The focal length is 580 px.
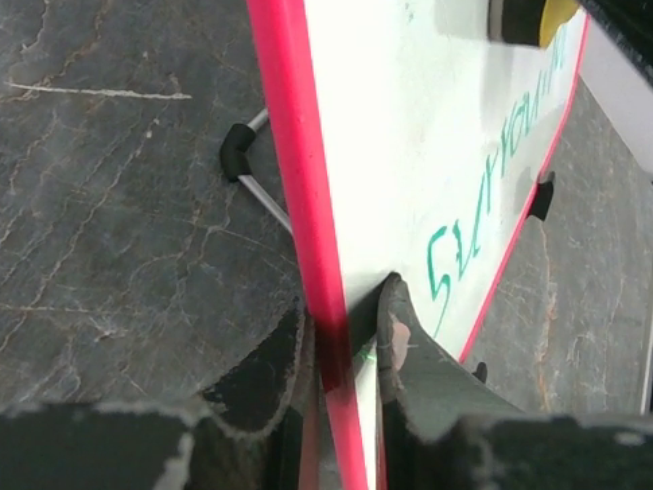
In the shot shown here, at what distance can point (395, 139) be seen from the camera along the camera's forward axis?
0.386ft

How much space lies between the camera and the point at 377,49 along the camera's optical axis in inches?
3.95

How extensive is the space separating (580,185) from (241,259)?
32.6 centimetres

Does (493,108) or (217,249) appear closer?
(493,108)

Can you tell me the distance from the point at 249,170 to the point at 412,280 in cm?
12.5

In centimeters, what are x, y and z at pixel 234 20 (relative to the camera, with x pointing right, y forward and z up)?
(-4.3, 27.2, 10.6)

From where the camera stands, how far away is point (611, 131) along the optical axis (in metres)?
0.530

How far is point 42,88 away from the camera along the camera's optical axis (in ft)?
0.686

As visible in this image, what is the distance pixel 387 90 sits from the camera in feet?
0.356

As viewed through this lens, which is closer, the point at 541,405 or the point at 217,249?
the point at 217,249

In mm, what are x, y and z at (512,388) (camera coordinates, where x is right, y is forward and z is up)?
(108, 335, -83)

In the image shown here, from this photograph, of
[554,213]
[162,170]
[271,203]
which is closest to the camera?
[162,170]

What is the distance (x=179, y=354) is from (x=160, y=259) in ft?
0.118

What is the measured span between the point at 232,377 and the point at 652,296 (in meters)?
0.498

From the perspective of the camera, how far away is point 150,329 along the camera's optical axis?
21.3 centimetres

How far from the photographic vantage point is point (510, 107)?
0.203 metres

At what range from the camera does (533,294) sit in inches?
14.71
